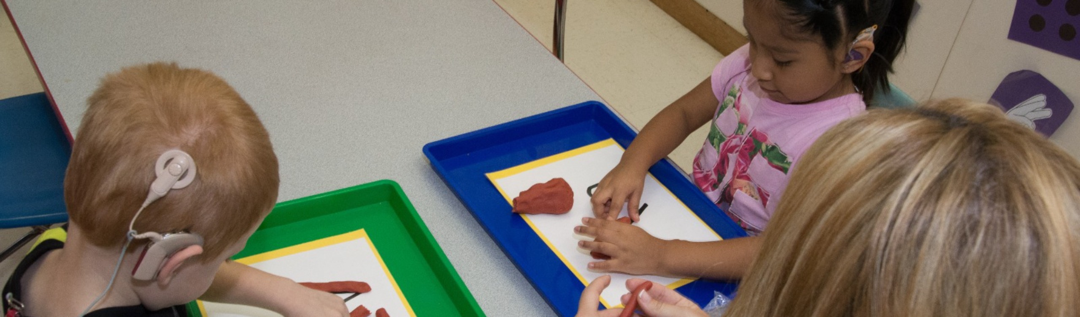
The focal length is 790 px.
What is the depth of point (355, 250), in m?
1.03
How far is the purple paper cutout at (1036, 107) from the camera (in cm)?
206.8
